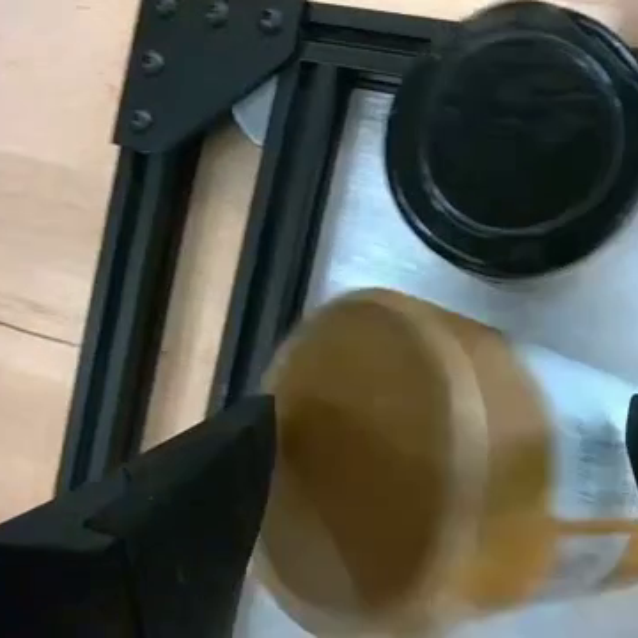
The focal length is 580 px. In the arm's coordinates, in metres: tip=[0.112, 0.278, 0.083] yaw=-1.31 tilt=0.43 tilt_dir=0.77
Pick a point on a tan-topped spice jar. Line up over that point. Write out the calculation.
Tan-topped spice jar: at (403, 463)
Where the gripper would land: (459, 424)
Gap right in the image ≈ -0.008 m
Gap up in the image ≈ -0.005 m
Image right, in the arm's axes = (cos(yaw), sin(yaw)) = (cos(-1.31), sin(-1.31)) = (0.258, -0.966)
Image up, in the arm's axes = (-sin(yaw), cos(yaw)) = (0.966, 0.258)
Move = gap right · image right + gap up · image up = -0.008 · (0.258, -0.966) + (-0.005) · (0.966, 0.258) = (-0.007, 0.006) m
New position = tip + move = (0.112, 0.278) + (-0.007, 0.006) = (0.105, 0.284) m
Distance to move = √((-0.007)² + 0.006²) = 0.009 m
Lined up before the move (within 0.02 m)? 0.009 < 0.02, so yes
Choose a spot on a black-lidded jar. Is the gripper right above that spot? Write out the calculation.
Black-lidded jar: at (525, 132)
Where the gripper would land: (459, 424)
Gap right in the image ≈ 0.013 m
Gap up in the image ≈ 0.049 m
Image right, in the arm's axes = (cos(yaw), sin(yaw)) = (cos(-1.31), sin(-1.31)) = (0.258, -0.966)
Image up, in the arm's axes = (-sin(yaw), cos(yaw)) = (0.966, 0.258)
Move = gap right · image right + gap up · image up = 0.013 · (0.258, -0.966) + 0.049 · (0.966, 0.258) = (0.051, 0.000) m
New position = tip + move = (0.112, 0.278) + (0.051, 0.000) = (0.163, 0.278) m
Distance to move = √(0.051² + 0.000²) = 0.051 m
Lined up (within 0.02 m)? 0.051 ≥ 0.02, so no
